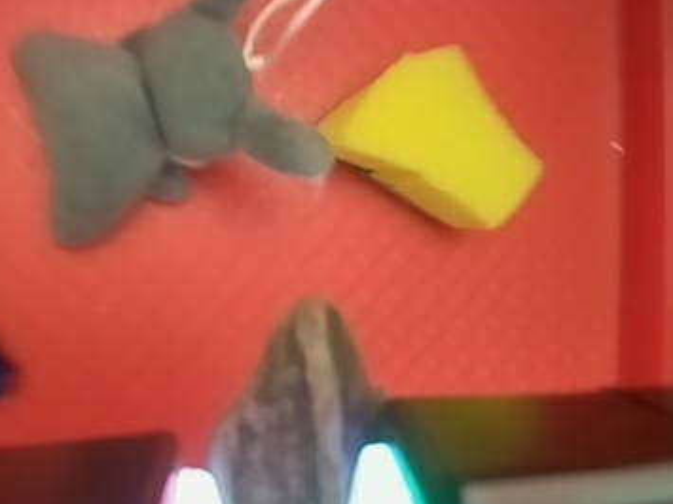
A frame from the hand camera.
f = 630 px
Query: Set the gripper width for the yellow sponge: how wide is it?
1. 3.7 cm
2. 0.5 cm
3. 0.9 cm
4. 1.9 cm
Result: 1.
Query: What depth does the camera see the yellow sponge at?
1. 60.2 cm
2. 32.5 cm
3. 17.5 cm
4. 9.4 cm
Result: 3.
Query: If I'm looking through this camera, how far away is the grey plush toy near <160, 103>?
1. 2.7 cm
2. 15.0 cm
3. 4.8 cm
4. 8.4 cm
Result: 2.
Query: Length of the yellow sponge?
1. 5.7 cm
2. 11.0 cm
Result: 1.
